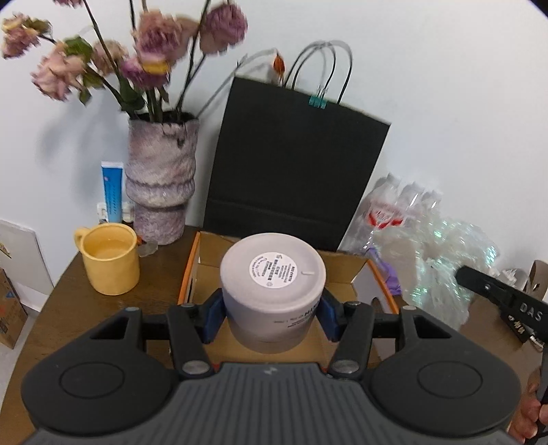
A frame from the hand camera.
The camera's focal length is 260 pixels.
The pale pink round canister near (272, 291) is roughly 0.048 metres across.
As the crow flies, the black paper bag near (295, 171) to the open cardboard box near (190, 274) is 0.221 metres.
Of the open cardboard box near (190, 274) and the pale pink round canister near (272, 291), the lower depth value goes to the pale pink round canister.
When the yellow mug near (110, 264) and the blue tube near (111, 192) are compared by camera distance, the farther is the blue tube.
